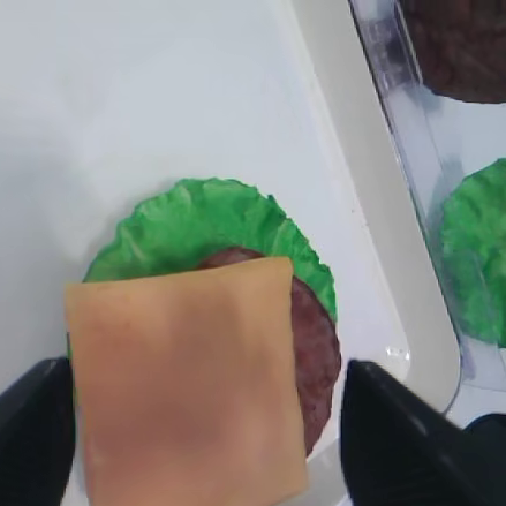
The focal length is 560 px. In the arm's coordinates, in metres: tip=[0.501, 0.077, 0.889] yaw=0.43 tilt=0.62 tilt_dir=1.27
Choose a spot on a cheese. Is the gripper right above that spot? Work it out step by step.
Cheese: pixel (187, 398)
Going straight down, the gripper lands at: (143, 361)
Error right in the picture ≈ 0.013 m
Error up in the picture ≈ -0.012 m
Picture right, in the arm's axes = (cos(yaw), sin(yaw)) = (cos(0.43), sin(0.43)) = (0.909, 0.417)
Picture up, in the arm's axes = (-sin(yaw), cos(yaw)) = (-0.417, 0.909)
Move = error right · picture right + error up · picture up = 0.013 · (0.909, 0.417) + (-0.012) · (-0.417, 0.909) = (0.017, -0.005) m
New position = tip + move = (0.501, 0.077) + (0.017, -0.005) = (0.518, 0.072) m
Length of the move = √(0.017² + (-0.005)²) = 0.018 m
Lined up (within 0.02 m)? 0.018 < 0.02, so yes
